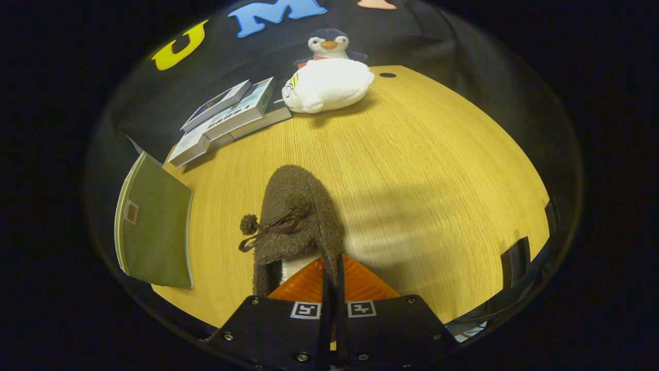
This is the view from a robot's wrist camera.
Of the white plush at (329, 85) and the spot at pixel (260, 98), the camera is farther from the spot at pixel (260, 98).
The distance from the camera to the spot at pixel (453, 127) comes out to 24 cm.
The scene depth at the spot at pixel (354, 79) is 24 cm.
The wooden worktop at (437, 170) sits 21 cm from the camera.
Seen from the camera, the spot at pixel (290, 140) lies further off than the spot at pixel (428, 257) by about 14 cm.
